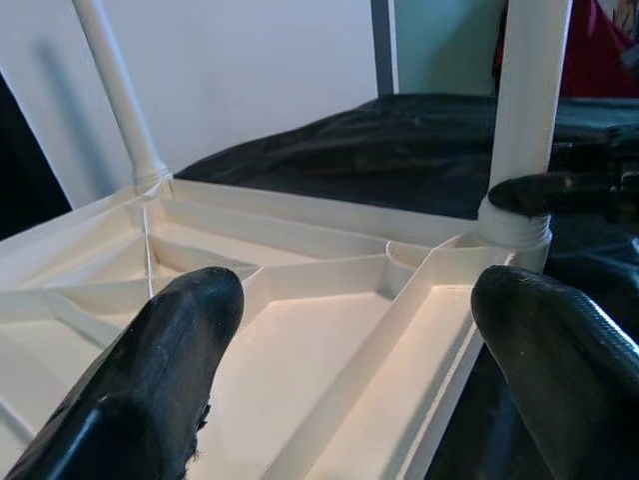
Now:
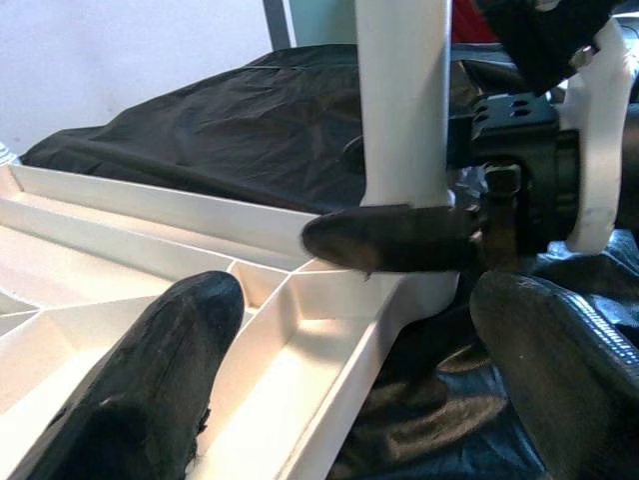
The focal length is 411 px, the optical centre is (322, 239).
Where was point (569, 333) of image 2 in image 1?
on the gripper
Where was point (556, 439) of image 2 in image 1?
on the gripper
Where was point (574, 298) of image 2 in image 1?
on the gripper
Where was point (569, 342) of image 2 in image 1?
on the gripper
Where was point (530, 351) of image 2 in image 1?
on the gripper
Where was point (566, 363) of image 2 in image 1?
on the gripper
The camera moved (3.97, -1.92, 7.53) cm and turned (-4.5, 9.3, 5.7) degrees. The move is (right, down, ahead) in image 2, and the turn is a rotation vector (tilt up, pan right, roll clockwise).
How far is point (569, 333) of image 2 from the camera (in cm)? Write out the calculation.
Same point in image 1: it moves with the camera, so can't triangulate
Estimated depth ≈ 6.8 cm
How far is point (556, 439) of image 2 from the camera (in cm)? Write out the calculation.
Same point in image 1: it moves with the camera, so can't triangulate
Estimated depth ≈ 7.2 cm
